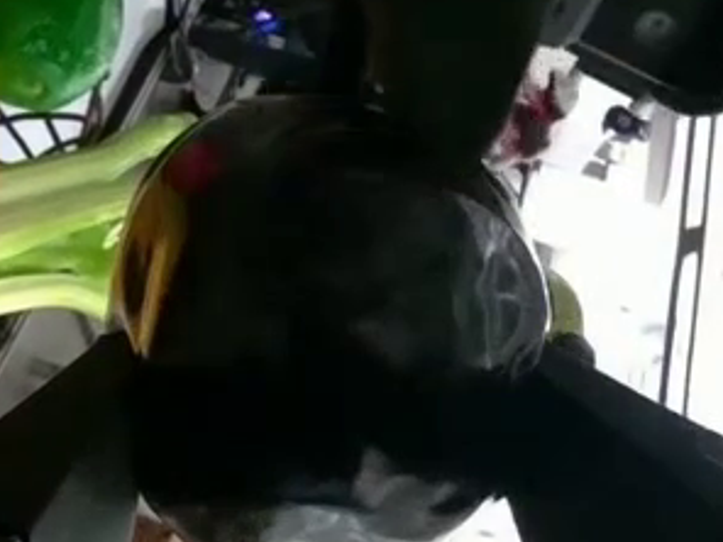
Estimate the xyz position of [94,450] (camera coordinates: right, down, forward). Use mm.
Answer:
(-26, 17, 74)

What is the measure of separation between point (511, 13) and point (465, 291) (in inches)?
1.31

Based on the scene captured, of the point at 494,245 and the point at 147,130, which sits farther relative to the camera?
the point at 147,130

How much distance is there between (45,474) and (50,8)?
230mm

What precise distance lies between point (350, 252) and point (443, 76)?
2.3 cm

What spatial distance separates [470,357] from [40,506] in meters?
0.05

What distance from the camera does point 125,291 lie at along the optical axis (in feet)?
0.33

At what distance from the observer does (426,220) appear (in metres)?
0.09

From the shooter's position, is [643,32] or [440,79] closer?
[440,79]

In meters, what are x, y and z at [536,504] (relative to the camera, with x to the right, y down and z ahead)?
(0.020, 0.026, 0.095)

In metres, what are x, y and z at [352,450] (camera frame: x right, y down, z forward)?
(-0.001, 0.020, 0.090)

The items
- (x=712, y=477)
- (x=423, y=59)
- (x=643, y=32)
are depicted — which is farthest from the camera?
(x=643, y=32)

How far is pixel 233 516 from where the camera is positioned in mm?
91

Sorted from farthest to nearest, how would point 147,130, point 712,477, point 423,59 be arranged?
point 147,130, point 423,59, point 712,477

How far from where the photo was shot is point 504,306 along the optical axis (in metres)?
0.09

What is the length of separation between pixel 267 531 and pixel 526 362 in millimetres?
36

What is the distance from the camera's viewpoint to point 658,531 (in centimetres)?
7.3

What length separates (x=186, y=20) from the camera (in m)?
0.74

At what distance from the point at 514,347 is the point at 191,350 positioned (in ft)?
0.12

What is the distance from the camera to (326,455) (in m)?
0.09

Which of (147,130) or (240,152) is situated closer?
(240,152)

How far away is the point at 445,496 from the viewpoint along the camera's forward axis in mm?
95

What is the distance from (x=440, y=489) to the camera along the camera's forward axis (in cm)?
9.5
